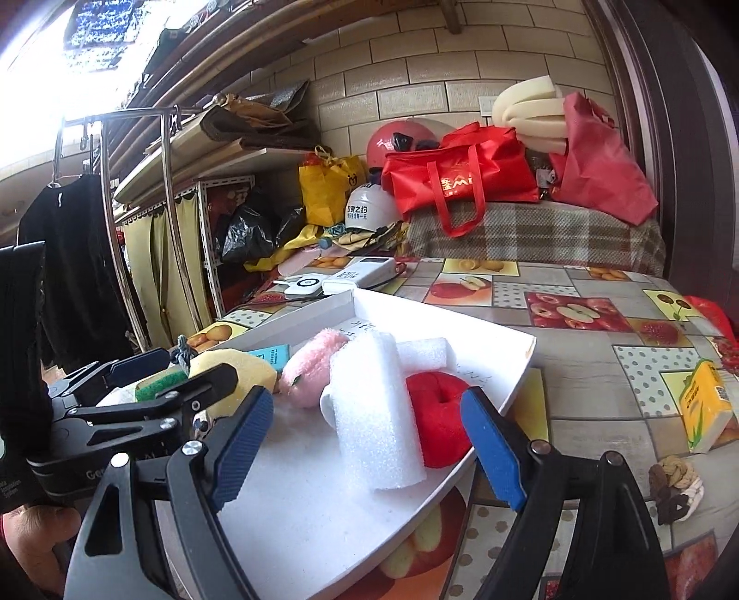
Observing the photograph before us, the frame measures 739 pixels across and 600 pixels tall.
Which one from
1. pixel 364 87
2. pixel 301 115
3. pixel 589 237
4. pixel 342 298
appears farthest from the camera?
pixel 301 115

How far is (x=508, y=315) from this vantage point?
35.1cm

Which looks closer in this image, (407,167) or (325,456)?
(325,456)

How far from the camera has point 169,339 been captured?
1352mm

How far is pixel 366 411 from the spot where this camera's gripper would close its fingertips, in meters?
0.024

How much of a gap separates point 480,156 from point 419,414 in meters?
0.659

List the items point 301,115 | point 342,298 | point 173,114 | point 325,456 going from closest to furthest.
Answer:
point 325,456
point 342,298
point 173,114
point 301,115

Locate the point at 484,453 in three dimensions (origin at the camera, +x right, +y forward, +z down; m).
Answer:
(0.043, 0.087, 0.051)

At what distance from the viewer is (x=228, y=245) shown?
97.6cm

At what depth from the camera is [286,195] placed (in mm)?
1170

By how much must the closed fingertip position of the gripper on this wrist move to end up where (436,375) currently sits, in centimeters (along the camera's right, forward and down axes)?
(4.6, 5.4, 0.5)

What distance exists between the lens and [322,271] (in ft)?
2.043

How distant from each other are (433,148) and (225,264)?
0.891m

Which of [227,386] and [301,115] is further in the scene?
[301,115]

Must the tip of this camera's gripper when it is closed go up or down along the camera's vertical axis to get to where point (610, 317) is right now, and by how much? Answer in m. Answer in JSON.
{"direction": "up", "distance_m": 0.029}

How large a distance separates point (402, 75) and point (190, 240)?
3.482ft

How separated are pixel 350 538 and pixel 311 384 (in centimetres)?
11.5

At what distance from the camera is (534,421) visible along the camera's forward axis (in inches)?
7.36

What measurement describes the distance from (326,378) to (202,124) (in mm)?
799

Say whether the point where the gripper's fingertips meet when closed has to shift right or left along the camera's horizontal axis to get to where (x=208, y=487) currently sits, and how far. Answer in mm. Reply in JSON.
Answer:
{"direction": "left", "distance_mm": 44}

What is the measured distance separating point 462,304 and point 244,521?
1.222ft

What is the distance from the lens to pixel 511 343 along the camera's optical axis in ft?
0.769

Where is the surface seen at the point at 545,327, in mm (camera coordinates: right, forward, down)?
(226, 309, 19)

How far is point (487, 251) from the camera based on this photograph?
0.677 metres

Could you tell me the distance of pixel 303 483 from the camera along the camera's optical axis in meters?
0.163

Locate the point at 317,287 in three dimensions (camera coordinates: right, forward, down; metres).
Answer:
(-0.086, 0.489, -0.043)

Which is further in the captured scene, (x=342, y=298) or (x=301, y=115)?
(x=301, y=115)
